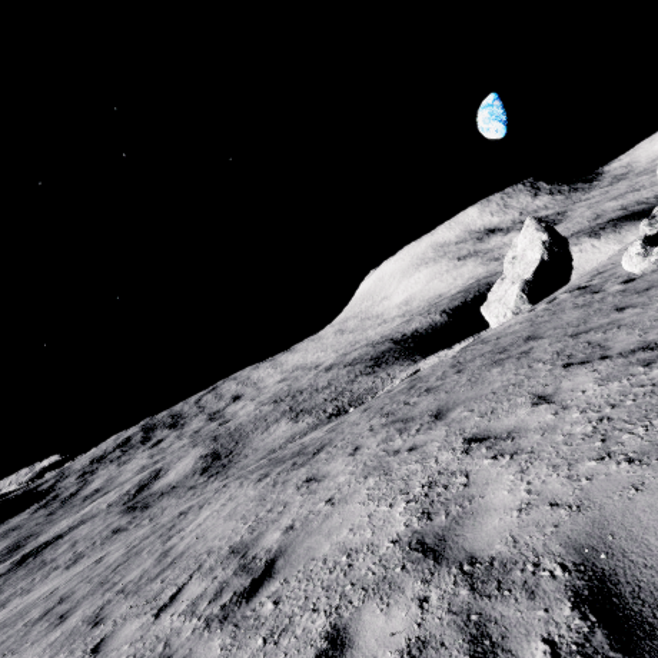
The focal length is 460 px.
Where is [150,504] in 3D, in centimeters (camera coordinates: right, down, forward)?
(-2963, 2912, 7573)

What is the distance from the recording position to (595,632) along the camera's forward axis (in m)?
2.29

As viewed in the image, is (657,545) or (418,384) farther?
(418,384)

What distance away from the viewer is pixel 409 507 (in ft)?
16.5

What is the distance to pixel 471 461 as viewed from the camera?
17.3 feet

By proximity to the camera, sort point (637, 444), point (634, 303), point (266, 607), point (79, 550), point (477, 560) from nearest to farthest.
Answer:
point (477, 560) → point (637, 444) → point (266, 607) → point (634, 303) → point (79, 550)

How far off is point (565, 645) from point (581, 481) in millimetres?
1602

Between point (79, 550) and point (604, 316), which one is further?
point (79, 550)

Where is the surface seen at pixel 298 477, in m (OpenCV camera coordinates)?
(-0.67, 3.17, 9.79)

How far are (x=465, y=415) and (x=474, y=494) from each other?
2857 millimetres

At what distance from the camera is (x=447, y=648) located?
8.98 ft

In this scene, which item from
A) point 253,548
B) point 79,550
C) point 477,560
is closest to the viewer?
point 477,560

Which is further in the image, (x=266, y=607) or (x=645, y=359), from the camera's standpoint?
(x=645, y=359)

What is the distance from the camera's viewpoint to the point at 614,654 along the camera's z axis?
2136 millimetres

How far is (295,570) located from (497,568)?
8.76ft

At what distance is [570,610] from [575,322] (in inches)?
337

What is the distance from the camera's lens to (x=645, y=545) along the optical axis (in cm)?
266

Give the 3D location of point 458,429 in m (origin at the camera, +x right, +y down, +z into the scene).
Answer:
(1.86, 1.47, 6.69)

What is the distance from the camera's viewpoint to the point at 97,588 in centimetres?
1016

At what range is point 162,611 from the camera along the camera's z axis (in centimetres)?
624

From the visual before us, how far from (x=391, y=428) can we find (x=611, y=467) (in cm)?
574

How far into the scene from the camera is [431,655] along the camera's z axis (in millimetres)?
2750

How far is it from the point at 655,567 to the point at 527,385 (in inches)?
185
